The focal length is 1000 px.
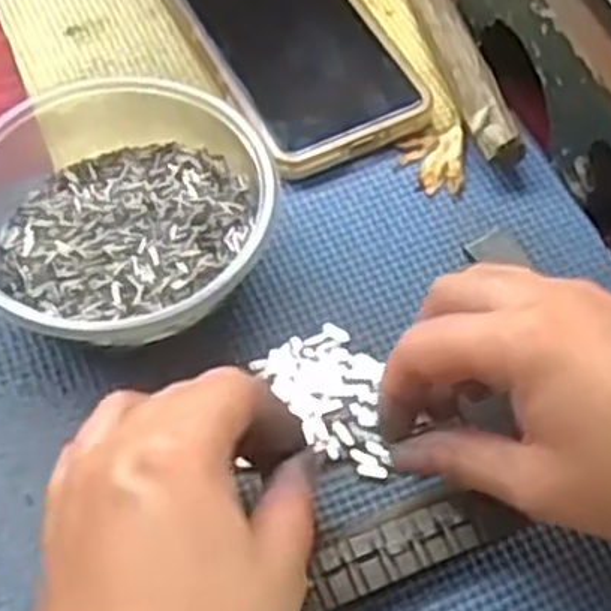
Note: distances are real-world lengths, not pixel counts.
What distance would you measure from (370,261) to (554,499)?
0.487 feet

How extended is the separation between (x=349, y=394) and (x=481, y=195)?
0.362ft

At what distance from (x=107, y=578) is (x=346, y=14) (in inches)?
12.10

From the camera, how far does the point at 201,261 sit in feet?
1.235

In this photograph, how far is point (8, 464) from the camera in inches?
14.32

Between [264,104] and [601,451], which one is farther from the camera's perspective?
[264,104]

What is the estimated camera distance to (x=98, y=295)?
373 mm

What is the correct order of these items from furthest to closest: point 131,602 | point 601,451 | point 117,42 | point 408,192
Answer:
1. point 117,42
2. point 408,192
3. point 601,451
4. point 131,602

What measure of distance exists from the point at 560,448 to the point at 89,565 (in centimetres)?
13.3

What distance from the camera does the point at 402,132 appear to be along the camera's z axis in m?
0.435

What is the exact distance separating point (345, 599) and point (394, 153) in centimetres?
20.0

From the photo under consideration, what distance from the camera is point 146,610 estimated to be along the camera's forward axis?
245mm

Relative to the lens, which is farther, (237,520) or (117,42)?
(117,42)

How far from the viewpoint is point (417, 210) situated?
419 millimetres

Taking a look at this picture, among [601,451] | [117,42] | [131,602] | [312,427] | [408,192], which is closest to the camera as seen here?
[131,602]

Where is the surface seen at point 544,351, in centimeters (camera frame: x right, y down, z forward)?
(6.8, 1.3, 28.1)

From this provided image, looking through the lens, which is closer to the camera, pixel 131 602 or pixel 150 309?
pixel 131 602

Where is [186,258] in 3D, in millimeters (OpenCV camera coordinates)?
(-44, -17, 378)

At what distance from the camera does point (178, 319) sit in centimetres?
36.4

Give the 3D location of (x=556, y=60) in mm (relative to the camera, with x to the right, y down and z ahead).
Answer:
(99, -97, 396)

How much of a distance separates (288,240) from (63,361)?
0.101 metres

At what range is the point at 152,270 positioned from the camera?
0.377 m

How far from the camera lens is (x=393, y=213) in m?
0.420
